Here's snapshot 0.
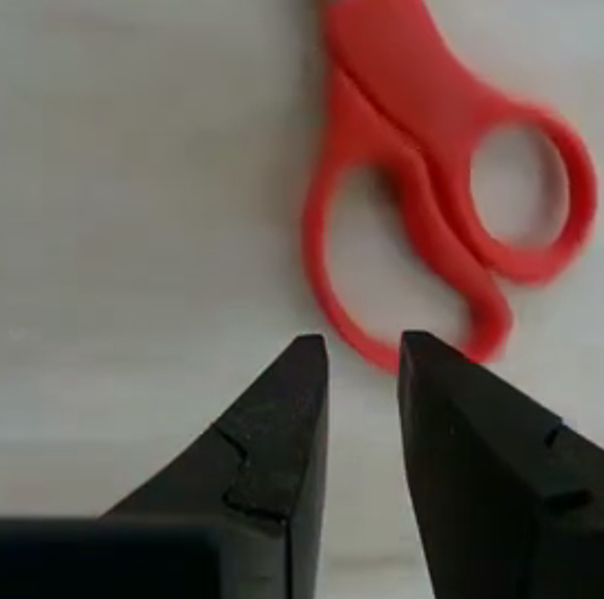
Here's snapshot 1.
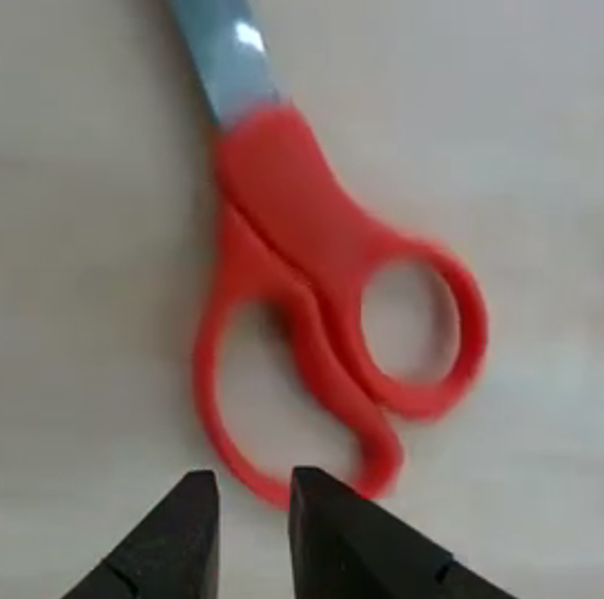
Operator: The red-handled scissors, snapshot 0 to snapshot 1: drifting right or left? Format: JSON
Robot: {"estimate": "left"}
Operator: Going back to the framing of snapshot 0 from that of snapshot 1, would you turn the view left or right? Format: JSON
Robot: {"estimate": "left"}
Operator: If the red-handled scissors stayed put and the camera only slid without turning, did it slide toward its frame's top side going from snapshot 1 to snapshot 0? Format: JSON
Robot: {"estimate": "no"}
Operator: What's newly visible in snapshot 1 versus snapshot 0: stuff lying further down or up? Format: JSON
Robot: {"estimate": "up"}
